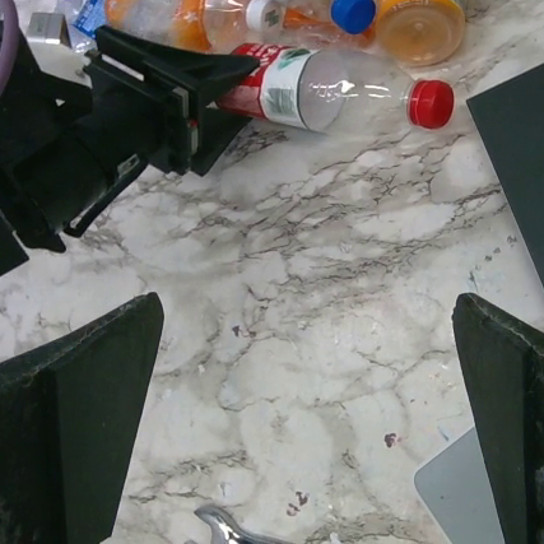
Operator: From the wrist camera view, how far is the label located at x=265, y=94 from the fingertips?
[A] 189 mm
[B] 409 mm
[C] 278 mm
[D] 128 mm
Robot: C
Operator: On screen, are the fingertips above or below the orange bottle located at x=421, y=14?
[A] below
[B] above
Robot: A
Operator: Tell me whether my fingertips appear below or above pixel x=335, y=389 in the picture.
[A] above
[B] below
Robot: A
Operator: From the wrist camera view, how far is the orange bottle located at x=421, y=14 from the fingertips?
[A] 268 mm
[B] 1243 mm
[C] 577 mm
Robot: A
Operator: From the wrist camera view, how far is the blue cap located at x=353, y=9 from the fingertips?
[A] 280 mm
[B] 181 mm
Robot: A
